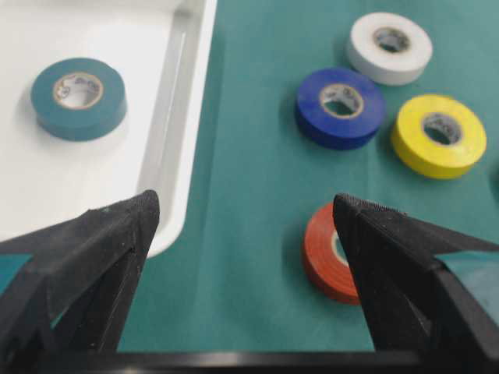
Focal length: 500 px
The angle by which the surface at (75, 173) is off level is 1°.
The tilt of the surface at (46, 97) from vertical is 88°.
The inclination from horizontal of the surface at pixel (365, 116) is 3°.
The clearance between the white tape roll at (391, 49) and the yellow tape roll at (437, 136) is 1 in.
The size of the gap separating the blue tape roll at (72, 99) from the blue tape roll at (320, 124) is 5 in.
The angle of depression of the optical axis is 59°.
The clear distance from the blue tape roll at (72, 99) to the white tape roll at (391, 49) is 8 in.
